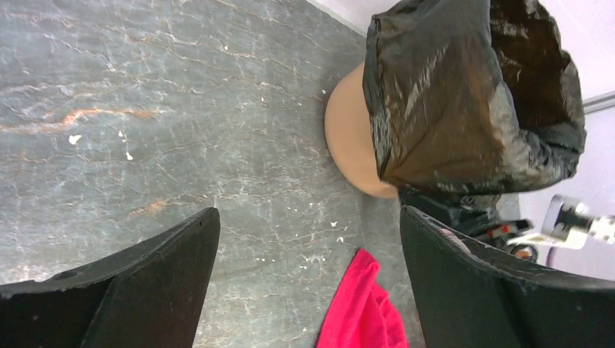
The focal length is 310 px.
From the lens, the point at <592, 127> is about 74.2 centimetres away.
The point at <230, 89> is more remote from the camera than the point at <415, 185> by 6.1 centimetres.
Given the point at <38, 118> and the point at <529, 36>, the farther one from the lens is the point at <529, 36>.
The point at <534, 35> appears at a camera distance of 38.3 centimetres.
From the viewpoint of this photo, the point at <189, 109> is 36.0 centimetres away.
